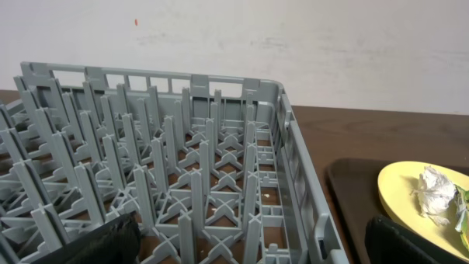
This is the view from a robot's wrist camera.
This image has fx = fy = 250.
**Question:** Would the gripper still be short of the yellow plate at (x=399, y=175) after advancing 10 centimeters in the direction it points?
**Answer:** Yes

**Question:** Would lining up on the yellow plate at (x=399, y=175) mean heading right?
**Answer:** Yes

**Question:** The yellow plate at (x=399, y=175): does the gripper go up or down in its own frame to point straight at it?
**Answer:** Down

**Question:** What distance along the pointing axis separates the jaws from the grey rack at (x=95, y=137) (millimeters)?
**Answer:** 234 millimeters

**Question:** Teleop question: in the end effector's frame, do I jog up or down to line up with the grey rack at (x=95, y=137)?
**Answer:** Down

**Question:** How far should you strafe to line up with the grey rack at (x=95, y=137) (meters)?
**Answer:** 0.209 meters left

